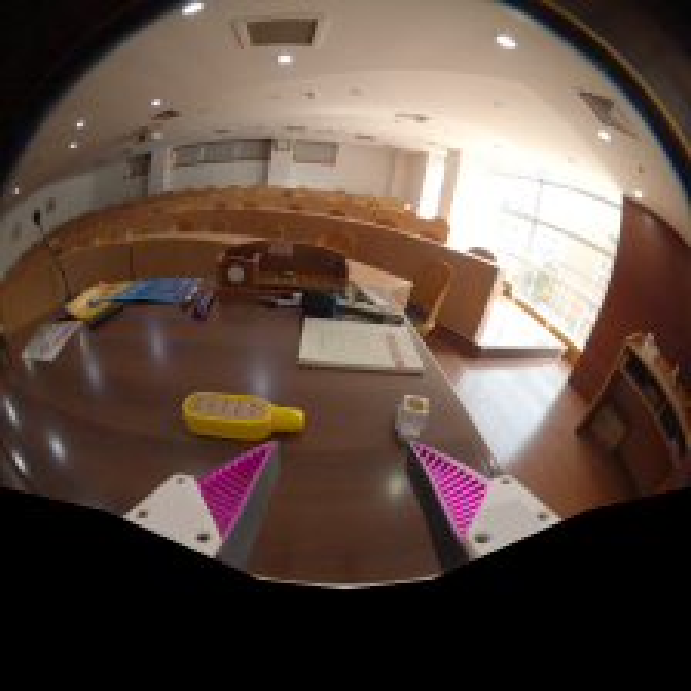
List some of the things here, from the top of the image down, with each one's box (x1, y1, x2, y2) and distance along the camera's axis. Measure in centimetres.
wooden chair: [204, 219, 228, 234]; 278.6 cm
wooden chair: [253, 225, 284, 241]; 254.7 cm
wooden chair: [318, 231, 355, 259]; 259.8 cm
wooden desk organizer: [216, 241, 349, 293]; 74.4 cm
wooden chair: [404, 259, 453, 336]; 208.2 cm
blue book: [117, 278, 201, 302]; 70.9 cm
black microphone: [302, 290, 404, 324]; 66.6 cm
white paper booklet: [299, 318, 426, 373]; 58.1 cm

